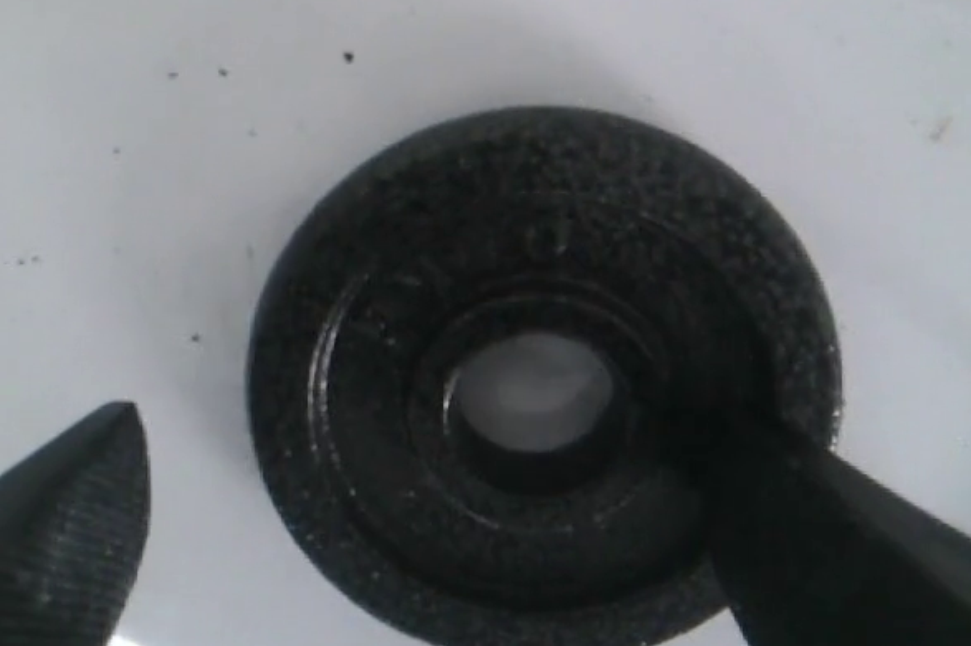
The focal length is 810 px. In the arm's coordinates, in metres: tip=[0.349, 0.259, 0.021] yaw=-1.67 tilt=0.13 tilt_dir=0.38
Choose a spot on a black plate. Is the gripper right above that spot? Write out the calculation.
Black plate: pixel (363, 377)
Going straight down, the gripper lands at: (438, 443)
Error right in the image ≈ -0.011 m
Error up in the image ≈ 0.010 m
Image right, in the arm's axes = (cos(yaw), sin(yaw)) = (cos(-1.67), sin(-1.67)) = (-0.099, -0.995)
Image up, in the arm's axes = (-sin(yaw), cos(yaw)) = (0.995, -0.099)
Move = error right * image right + error up * image up = -0.011 * (-0.099, -0.995) + 0.010 * (0.995, -0.099) = (0.011, 0.010) m
Target = tip + move = (0.349, 0.259) + (0.011, 0.010) = (0.360, 0.269) m
Length of the move = sqrt(0.011^2 + 0.010^2) = 0.015 m
Lined up (within 0.02 m)? 0.015 < 0.02, so yes
